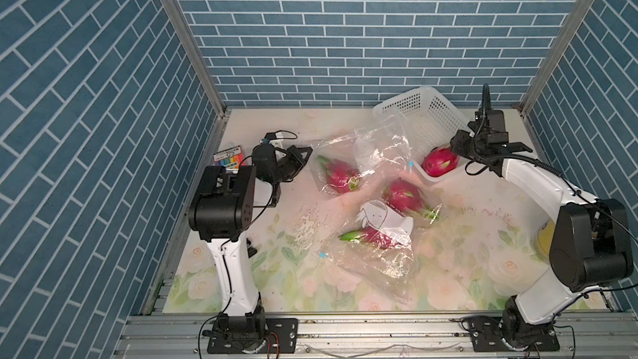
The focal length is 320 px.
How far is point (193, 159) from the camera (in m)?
1.08
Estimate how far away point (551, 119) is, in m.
1.13
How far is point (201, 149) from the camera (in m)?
1.14
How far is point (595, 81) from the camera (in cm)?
91.0
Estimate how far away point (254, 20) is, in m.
0.99
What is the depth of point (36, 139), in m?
0.55
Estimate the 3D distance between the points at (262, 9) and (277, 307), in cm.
82.4
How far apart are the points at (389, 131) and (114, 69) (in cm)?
73.3
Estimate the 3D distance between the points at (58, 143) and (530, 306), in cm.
94.9
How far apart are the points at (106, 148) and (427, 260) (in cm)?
82.1
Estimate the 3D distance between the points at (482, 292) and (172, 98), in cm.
103.2
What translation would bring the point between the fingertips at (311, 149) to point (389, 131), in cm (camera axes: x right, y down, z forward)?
25.1, -5.7, 0.8
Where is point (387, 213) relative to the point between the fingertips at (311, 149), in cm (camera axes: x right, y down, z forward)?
23.2, 16.7, -16.0
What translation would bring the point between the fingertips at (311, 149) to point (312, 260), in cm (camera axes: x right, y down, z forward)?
2.8, 29.6, -15.5
